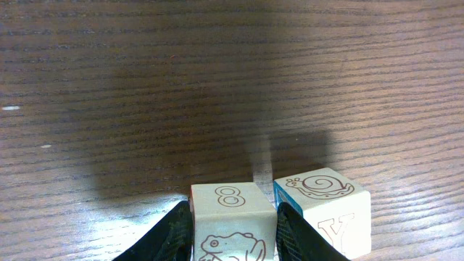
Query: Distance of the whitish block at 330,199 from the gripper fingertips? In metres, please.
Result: Around 0.040 meters to the whitish block at 330,199.
